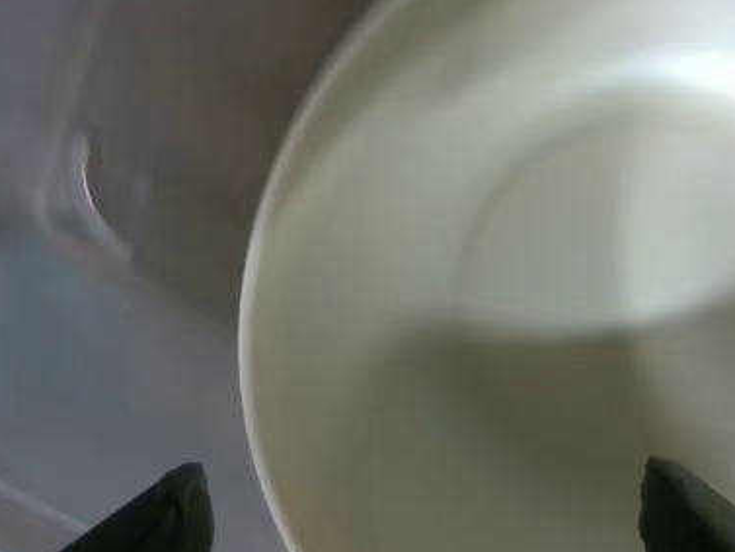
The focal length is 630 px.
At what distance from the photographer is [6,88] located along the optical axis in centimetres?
20.1

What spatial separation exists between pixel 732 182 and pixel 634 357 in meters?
0.05

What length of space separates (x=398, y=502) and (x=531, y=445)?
0.136ft

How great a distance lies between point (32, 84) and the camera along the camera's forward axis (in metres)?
0.20

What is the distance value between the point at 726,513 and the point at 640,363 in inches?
3.63

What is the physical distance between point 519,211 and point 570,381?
0.05 m

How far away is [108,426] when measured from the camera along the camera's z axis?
0.22 m

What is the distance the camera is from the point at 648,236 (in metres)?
0.15

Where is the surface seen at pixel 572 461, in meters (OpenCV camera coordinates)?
(0.053, 0.048, 0.161)

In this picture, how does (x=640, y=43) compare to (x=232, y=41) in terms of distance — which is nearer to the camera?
(x=640, y=43)

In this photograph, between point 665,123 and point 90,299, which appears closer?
point 665,123

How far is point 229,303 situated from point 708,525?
0.16 metres

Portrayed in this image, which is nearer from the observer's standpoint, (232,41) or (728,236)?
(728,236)

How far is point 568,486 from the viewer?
0.522 ft

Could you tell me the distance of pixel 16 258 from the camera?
21.6 centimetres

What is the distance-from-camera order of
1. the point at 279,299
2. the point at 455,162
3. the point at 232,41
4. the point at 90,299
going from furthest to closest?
the point at 90,299 > the point at 232,41 > the point at 455,162 > the point at 279,299

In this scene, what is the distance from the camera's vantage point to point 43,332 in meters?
0.22

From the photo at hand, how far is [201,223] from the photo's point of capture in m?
0.20

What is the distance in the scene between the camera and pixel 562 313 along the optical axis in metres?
0.16

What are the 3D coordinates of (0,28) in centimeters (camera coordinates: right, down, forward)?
(-11.0, -7.5, 19.6)

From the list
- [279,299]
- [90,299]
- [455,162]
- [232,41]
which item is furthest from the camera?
[90,299]

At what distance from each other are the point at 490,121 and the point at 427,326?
2.01 inches

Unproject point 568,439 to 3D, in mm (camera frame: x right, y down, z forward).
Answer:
(53, 43, 162)
